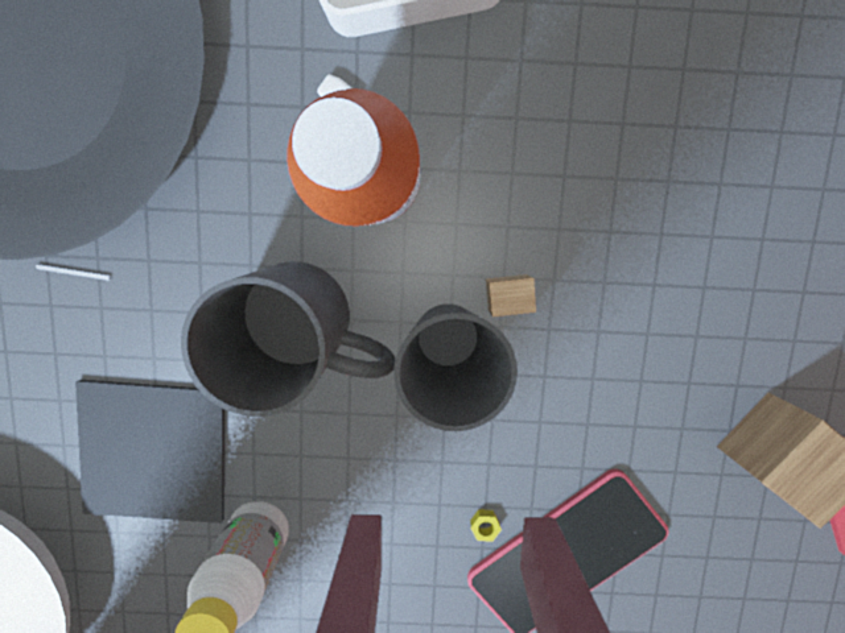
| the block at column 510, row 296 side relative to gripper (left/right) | right |
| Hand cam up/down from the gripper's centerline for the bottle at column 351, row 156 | up |
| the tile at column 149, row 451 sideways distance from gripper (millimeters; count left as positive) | 202 |
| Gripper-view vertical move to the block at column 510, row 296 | up |
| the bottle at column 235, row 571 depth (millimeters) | 307 |
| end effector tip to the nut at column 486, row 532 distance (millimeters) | 256 |
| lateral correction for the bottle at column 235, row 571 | left |
